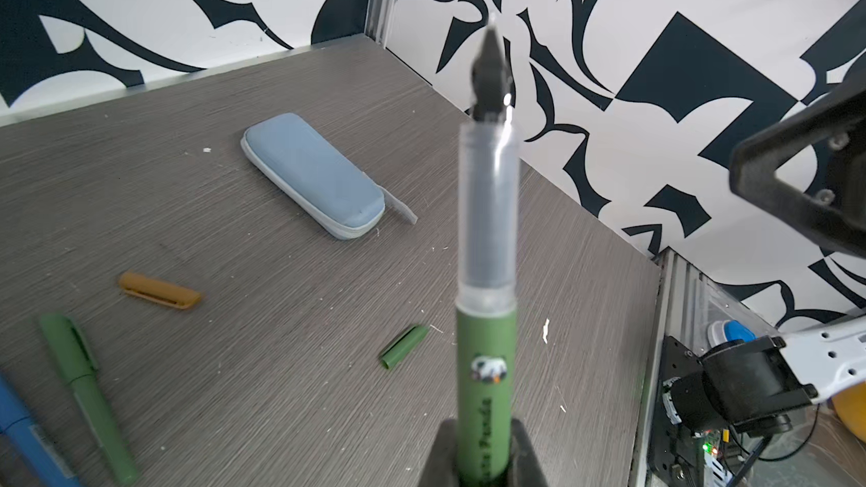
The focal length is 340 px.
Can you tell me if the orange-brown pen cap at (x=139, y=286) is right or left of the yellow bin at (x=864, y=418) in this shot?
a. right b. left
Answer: b
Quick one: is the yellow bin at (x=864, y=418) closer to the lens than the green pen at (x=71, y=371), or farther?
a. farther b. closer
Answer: a
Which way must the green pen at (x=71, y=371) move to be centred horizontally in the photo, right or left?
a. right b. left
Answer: a
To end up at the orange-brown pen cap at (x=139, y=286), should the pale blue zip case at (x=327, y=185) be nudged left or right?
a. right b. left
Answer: b
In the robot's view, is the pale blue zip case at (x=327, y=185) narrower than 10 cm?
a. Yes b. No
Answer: a
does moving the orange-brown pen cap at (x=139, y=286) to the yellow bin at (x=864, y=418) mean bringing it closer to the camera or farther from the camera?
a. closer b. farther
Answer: b
